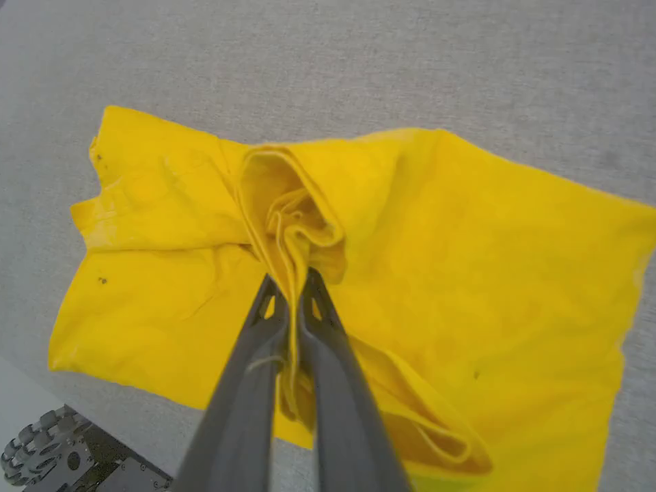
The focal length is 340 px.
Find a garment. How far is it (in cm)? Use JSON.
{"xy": [493, 273], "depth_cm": 15.4}
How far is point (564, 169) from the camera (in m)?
0.17
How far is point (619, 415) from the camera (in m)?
0.14
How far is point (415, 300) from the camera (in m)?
0.16
